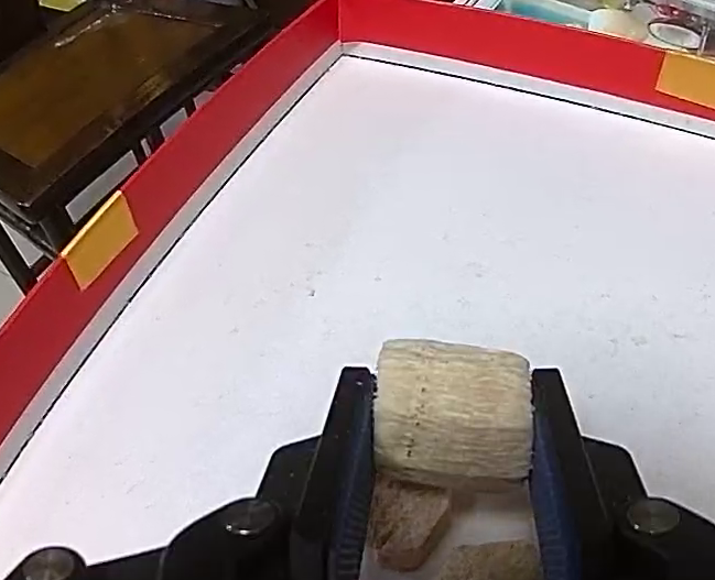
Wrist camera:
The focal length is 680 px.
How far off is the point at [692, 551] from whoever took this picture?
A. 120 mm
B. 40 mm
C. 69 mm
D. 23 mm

C.

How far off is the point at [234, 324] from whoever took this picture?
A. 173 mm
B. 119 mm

A.

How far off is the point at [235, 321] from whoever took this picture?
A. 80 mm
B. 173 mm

B.

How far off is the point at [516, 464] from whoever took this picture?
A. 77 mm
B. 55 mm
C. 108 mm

C.

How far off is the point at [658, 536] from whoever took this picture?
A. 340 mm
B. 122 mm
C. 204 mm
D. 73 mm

D.

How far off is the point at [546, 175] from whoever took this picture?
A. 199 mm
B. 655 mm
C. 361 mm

A.

